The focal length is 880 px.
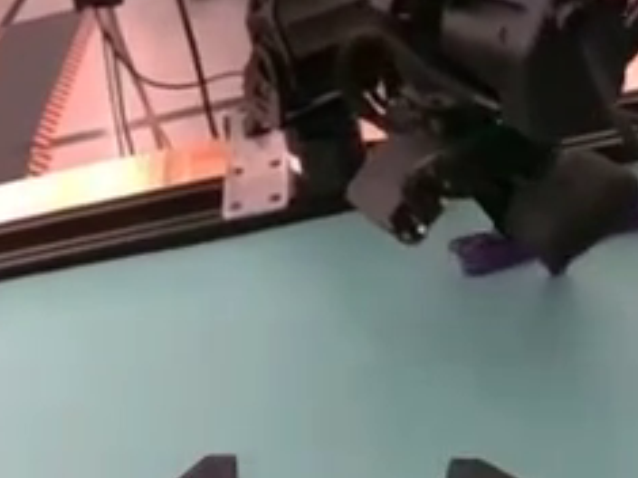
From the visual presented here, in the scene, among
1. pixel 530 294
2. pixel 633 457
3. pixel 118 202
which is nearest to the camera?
pixel 633 457

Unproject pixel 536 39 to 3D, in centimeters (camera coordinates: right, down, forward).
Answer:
(8.9, -8.1, 38.1)

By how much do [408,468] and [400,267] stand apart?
183 mm

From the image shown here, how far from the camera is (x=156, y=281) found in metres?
0.658

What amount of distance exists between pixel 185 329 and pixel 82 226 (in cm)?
18.4

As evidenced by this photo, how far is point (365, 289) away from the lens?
60.2 cm

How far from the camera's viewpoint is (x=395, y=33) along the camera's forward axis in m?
0.446

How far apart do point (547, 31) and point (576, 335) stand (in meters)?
0.211

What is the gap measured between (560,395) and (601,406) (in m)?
0.022

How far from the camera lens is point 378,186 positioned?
51.0 centimetres

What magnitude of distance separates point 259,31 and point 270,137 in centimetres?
15.7

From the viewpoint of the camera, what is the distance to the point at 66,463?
0.515m

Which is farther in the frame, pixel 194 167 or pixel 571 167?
pixel 194 167

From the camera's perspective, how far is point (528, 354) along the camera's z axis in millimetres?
520

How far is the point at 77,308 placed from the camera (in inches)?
25.60

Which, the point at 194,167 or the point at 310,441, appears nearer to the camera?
the point at 310,441

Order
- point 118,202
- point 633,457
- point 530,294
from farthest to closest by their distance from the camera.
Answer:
point 118,202
point 530,294
point 633,457

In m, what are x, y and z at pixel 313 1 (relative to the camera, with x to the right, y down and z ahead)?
(-0.005, -0.149, 0.580)

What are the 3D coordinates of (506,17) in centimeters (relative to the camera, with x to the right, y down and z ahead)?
(7.9, -9.3, 39.4)

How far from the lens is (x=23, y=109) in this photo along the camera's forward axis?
3227 mm

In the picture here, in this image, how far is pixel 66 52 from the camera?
11.845ft

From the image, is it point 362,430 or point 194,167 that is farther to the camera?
point 194,167

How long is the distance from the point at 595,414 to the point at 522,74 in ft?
0.637
